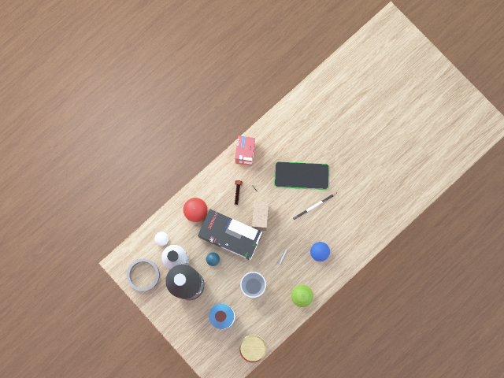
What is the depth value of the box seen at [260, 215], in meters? 2.50
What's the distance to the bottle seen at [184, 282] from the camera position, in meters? 2.25
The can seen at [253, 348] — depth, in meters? 2.42
